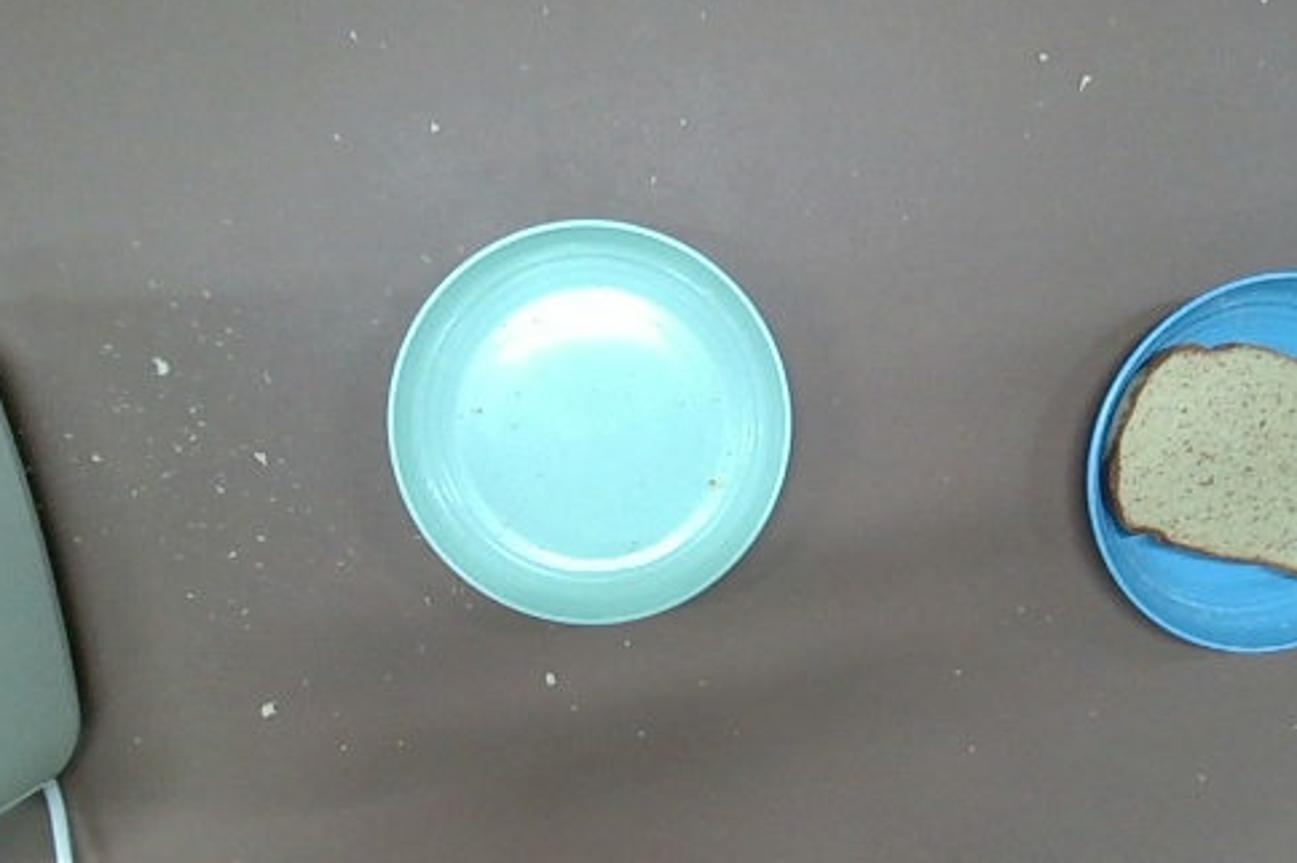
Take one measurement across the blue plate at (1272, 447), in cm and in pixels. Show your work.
Physical size: about 19.7 cm
Edge pixels: (1272, 274), (1272, 649)
Size in the image = 649 - 274 = 375 px
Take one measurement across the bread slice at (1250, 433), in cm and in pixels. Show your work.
Physical size: about 10.6 cm
Edge pixels: (1222, 555), (1269, 352)
Size in the image = sqrt((1269 - 1222)^2 + (555 - 352)^2) = 208 px
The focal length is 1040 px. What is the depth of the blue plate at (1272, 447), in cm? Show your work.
Depth = focal length * physical size / size in the image = 1040 * 19.7 / 375 = 54.6 cm
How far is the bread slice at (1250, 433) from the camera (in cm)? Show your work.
Depth = focal length * physical size / size in the image = 1040 * 10.6 / 208 = 53.0 cm
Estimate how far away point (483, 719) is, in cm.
55.8
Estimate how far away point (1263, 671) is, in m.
0.579
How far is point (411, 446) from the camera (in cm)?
51.4
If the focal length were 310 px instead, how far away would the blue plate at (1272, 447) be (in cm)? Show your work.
Depth = focal length * physical size / size in the image = 310 * 19.7 / 375 = 16.3 cm
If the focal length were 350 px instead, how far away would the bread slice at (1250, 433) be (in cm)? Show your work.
Depth = focal length * physical size / size in the image = 350 * 10.6 / 208 = 17.8 cm
